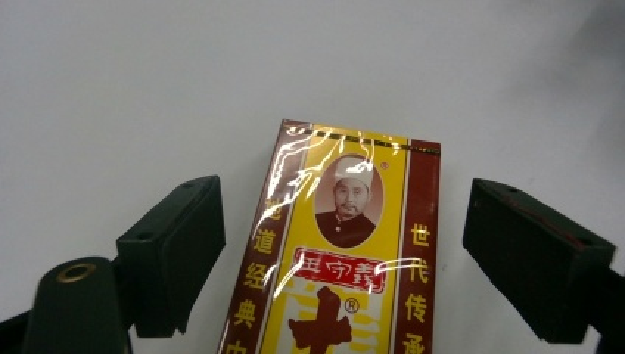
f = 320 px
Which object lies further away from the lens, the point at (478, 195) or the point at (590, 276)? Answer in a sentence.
That's the point at (478, 195).

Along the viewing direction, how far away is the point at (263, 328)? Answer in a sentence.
That's 0.090 m.

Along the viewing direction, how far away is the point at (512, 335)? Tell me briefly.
Roughly 0.108 m.

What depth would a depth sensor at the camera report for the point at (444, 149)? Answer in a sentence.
It's roughly 0.138 m from the lens.

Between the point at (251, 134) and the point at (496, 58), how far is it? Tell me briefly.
Straight line: 0.127 m.

